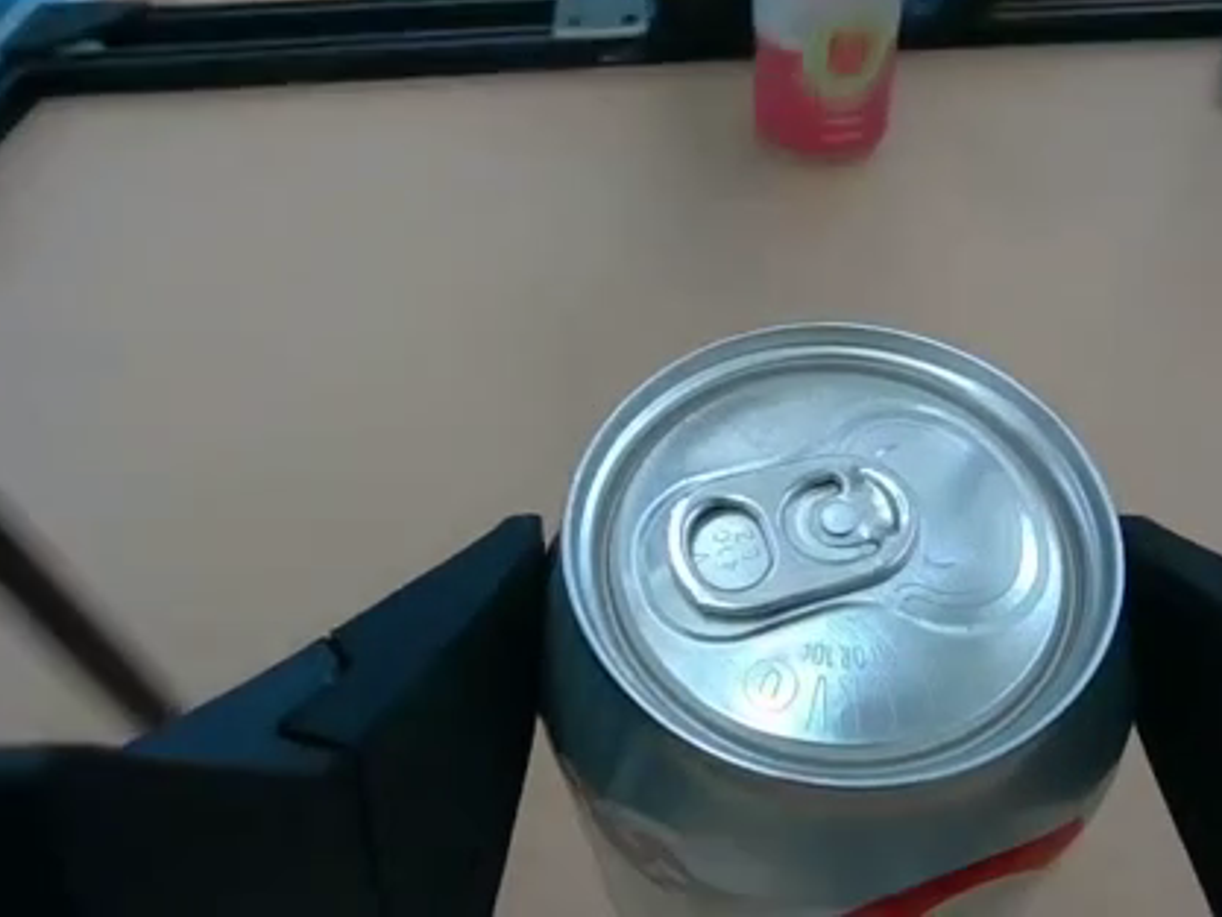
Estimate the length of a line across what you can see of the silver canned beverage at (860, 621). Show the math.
Actual span ≈ 5.4 cm
Endpoints: (549, 621), (1126, 621)
Apparent span = 1126 - 549 = 577 px
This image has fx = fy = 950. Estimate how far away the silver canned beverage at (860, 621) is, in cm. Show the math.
Distance from the camera = focal length × actual span / apparent span = 950 × 5.4 / 577 = 8.9 cm
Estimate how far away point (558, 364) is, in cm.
38.3
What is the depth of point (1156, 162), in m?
0.49
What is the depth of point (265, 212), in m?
0.46
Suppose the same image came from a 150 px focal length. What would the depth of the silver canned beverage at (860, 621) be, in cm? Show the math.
Distance from the camera = focal length × actual span / apparent span = 150 × 5.4 / 577 = 1.4 cm
